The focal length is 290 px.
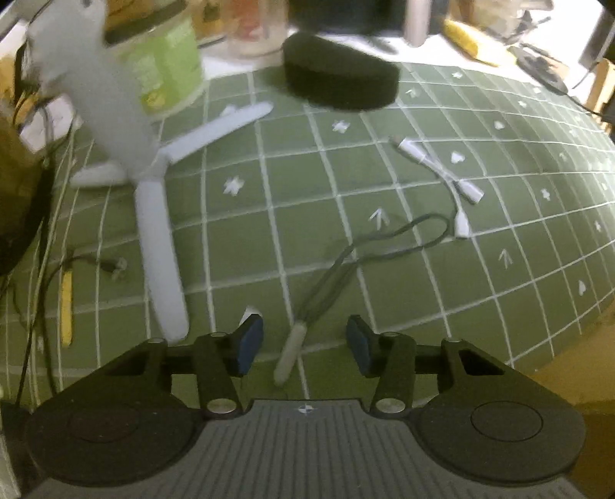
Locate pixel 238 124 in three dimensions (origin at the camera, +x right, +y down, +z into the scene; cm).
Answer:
(-5.7, -11.3, 22.2)

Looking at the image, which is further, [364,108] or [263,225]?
[364,108]

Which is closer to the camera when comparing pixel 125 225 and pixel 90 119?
pixel 90 119

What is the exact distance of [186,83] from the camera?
0.226m

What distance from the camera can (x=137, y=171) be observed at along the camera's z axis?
166 millimetres

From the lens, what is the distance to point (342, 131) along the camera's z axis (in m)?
0.228

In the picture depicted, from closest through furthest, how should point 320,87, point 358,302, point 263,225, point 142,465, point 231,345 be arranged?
point 142,465 → point 231,345 → point 358,302 → point 263,225 → point 320,87

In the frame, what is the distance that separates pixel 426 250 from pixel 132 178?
0.213 metres

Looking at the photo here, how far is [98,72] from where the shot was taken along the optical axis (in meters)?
0.093

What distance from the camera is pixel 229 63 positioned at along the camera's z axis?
11.06 inches

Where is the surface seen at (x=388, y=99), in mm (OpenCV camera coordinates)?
(80, -150, 236)

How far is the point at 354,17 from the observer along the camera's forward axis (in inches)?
10.92

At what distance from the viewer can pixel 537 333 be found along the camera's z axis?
0.520ft

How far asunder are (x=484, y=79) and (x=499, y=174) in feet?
0.653

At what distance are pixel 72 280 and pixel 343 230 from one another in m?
0.222

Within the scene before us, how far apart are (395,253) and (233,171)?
135 mm

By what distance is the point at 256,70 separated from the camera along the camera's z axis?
0.270m

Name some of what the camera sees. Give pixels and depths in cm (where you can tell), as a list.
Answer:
- white adapter cable (441, 172)
- dark grey lanyard cord (346, 265)
- white tripod (157, 230): 17.1 cm
- green jar (168, 72): 20.0 cm
- green checked tablecloth (292, 184): 20.6 cm
- black foam wedge (341, 81): 20.9 cm
